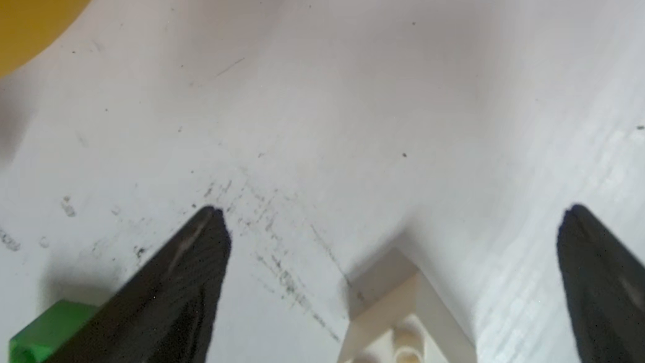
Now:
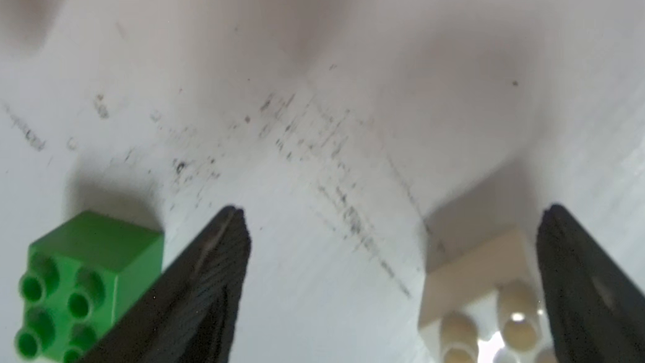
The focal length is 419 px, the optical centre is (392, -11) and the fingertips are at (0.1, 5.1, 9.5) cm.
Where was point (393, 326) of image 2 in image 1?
out of view
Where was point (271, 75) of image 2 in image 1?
[211, 166]
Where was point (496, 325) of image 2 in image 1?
[391, 360]
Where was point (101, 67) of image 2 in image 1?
[66, 173]
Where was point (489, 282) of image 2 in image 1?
[387, 324]
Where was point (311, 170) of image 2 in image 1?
[250, 243]
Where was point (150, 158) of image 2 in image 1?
[113, 248]
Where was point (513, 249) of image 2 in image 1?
[410, 293]
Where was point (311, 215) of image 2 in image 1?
[253, 281]
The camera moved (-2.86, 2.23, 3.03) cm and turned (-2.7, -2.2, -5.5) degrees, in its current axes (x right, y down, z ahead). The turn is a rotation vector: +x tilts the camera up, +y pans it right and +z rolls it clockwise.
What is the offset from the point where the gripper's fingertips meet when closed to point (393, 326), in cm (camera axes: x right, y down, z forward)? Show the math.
Same point in image 1: out of view, so can't triangulate
Depth ≈ 12.4 cm
Right of the camera ≈ 0.0 cm
Down from the camera ≈ 9.3 cm
Offset = (right, down, depth) - fingertips = (0.0, 9.3, 12.4) - (0.1, 5.1, 9.5) = (-0.1, 4.2, 2.9) cm
If I closed now, would that point be between the fingertips? no
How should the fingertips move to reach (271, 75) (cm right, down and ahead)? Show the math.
Same point in image 1: (211, 166)
Lens distortion: small
Corrected for the turn = (211, 166) rotated by (2.7, 2.2, 5.5) degrees = (218, 124)
Shift in x = 218 - 271 = -53 px
Pixels from centre = 218 - 392 = -174 px
Depth = (focal length · move right - pixels from centre · move ahead) / shift = (419 · (-2.86) - (-174) · 3.03) / (-53) = (-1198.34 - (-527.22)) / (-53) = -671.12 / (-53) = 12.7 cm
Right of the camera ≈ -3.7 cm
Down from the camera ≈ 2.4 cm
Offset = (right, down, depth) - fingertips = (-3.7, 2.4, 12.7) - (0.1, 5.1, 9.5) = (-3.8, -2.7, 3.2) cm
If I closed now, would that point be between the fingertips? no
